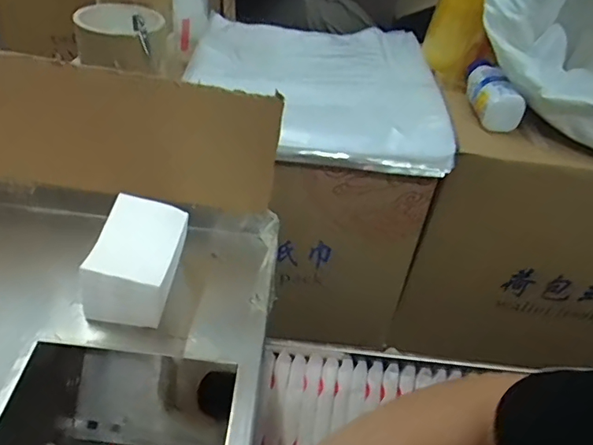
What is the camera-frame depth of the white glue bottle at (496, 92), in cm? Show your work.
Edge pixels: (468, 67), (516, 128)
Physical size across the line of sight ~ 10.0 cm
Apparent size = sqrt((516 - 468)**2 + (128 - 67)**2) = 78 px
Focal length ~ 500 px
Depth = focal length * physical size / apparent size = 500 * 10.0 / 78 = 64.1 cm
